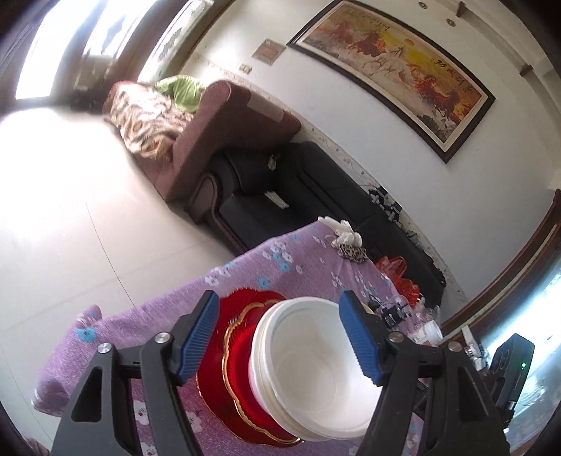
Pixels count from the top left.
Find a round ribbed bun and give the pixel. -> can't see any round ribbed bun
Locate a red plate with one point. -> [238, 354]
